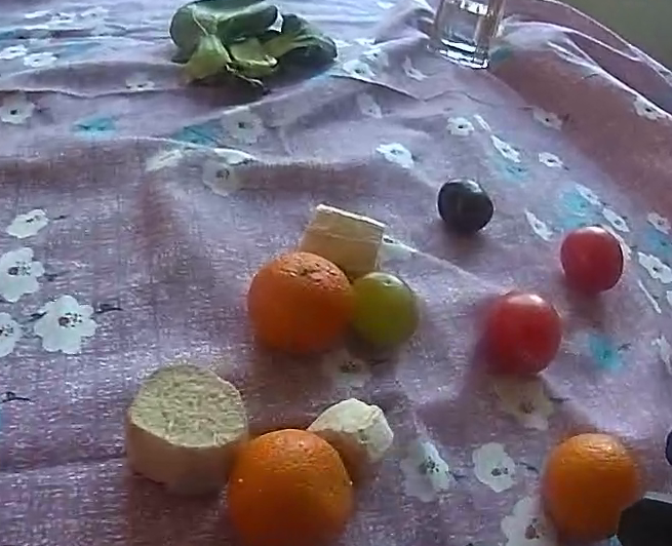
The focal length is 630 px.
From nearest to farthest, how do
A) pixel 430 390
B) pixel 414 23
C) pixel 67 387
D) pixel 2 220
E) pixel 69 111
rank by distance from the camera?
pixel 67 387 → pixel 430 390 → pixel 2 220 → pixel 69 111 → pixel 414 23

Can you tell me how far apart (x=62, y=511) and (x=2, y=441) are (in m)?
0.032

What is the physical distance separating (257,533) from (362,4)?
1.865ft

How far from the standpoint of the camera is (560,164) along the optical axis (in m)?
0.404

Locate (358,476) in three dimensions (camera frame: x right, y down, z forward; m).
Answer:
(0.007, 0.057, 0.173)

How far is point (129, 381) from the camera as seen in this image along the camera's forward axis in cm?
19.5

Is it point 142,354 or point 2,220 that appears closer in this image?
point 142,354

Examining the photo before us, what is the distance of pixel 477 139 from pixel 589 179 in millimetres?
87

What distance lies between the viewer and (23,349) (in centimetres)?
19.9

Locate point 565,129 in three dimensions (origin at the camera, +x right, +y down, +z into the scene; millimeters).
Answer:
(176, -113, 454)

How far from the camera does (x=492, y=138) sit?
1.329ft

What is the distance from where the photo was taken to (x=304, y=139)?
345 mm

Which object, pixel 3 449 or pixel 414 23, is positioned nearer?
pixel 3 449

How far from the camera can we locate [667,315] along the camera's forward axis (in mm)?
303

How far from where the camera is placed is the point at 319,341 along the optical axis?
8.41 inches

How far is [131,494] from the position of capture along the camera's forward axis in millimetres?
167

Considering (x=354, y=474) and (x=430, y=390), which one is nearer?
(x=354, y=474)

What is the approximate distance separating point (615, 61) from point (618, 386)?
37.8 cm

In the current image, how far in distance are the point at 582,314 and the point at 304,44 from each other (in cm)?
25.0

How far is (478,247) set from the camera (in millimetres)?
301

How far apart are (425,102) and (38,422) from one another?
33.1cm

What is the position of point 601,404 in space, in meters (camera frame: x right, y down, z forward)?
(0.109, 0.049, 0.237)

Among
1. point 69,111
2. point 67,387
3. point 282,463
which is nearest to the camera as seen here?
point 282,463
